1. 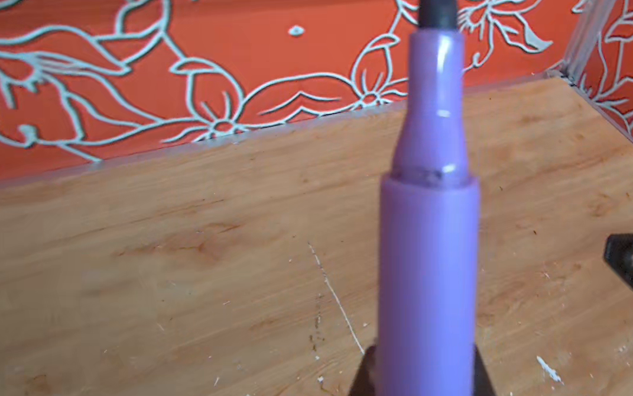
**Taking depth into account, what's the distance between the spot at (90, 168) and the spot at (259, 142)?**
8.3 inches.

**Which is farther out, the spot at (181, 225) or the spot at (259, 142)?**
The spot at (259, 142).

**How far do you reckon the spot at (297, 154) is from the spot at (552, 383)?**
16.2 inches.

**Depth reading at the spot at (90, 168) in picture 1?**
24.1 inches.

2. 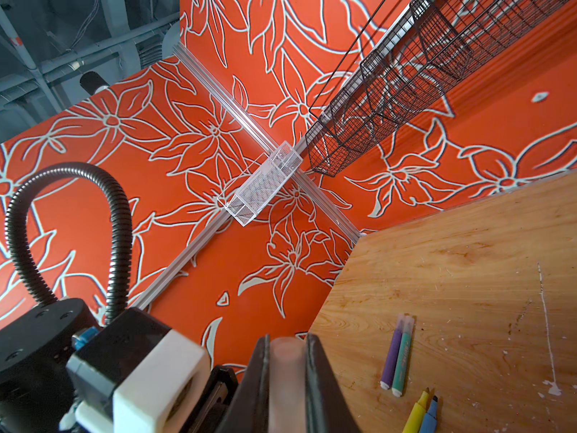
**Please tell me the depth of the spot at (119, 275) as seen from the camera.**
5.3 inches.

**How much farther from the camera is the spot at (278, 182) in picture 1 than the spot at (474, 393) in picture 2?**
9.5 inches.

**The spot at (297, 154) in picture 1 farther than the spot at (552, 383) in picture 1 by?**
8.3 inches.

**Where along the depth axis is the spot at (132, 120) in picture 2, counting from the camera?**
29.6 inches.

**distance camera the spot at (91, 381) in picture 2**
3.7 inches.

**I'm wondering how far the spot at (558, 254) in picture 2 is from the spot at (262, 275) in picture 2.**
26.3 inches.

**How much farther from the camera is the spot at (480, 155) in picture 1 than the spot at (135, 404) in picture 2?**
19.2 inches.

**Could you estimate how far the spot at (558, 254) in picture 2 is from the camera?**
14.0 inches.

